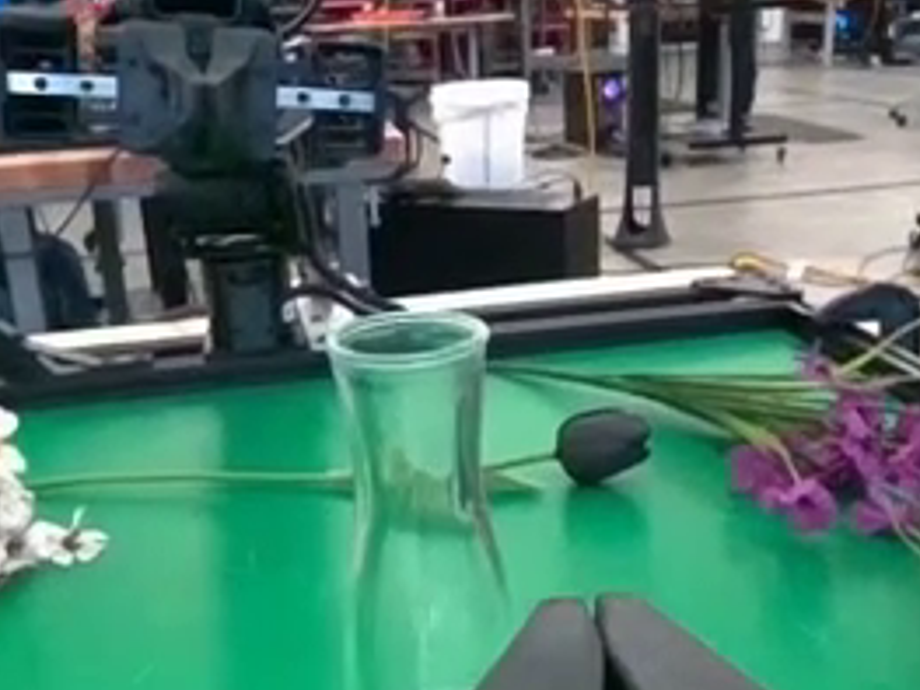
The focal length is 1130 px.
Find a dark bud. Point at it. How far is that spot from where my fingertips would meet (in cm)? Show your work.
Where the fingertips would meet: pixel (569, 656), depth ≈ 10.9 cm
Dark bud: pixel (599, 436), depth ≈ 54.3 cm
Forward = object depth - fingertip depth = 54.3 - 10.9 = 43.4 cm
Right of the fingertips ≈ 5.7 cm
Down from the fingertips ≈ -3.2 cm
Distance = √(forward² + right² + down²) = √(43.4² + 5.7² + (-3.2)²) = 43.9 cm
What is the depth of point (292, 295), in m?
0.74
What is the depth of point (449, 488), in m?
0.32
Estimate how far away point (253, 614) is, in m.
0.46
